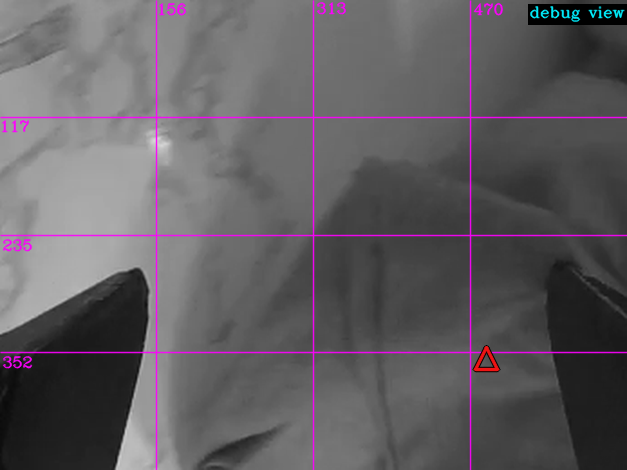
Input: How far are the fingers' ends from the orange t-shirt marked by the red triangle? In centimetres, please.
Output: 4.9
